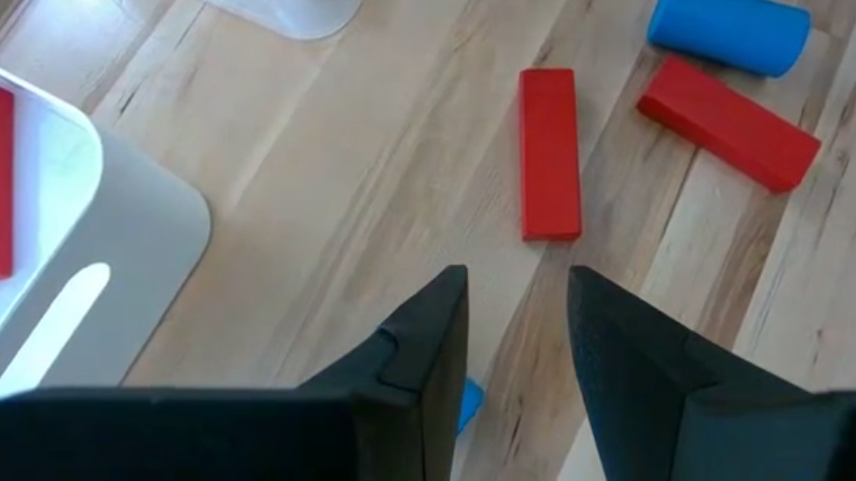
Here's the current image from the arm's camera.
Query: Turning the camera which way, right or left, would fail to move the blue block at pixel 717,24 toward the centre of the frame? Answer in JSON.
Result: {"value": "left"}
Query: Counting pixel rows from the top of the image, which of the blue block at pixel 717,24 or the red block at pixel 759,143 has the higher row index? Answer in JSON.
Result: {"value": "the red block"}
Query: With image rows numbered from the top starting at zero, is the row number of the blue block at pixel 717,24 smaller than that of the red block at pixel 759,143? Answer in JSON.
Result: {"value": "yes"}
